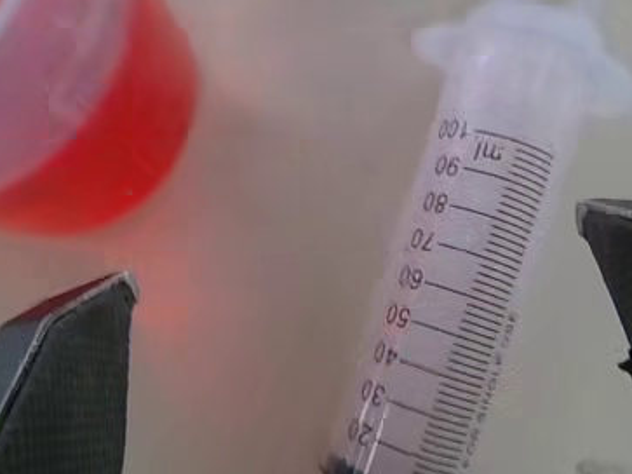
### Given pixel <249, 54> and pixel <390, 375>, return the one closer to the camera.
pixel <390, 375>

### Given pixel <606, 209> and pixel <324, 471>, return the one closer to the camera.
pixel <606, 209>

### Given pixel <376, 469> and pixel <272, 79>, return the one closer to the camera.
pixel <376, 469>

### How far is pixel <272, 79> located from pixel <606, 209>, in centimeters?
approximately 10.2cm

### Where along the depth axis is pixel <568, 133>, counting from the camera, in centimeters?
approximately 15.2cm

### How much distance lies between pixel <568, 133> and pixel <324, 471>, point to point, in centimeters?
approximately 9.1cm

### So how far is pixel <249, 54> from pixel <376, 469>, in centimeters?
approximately 10.4cm

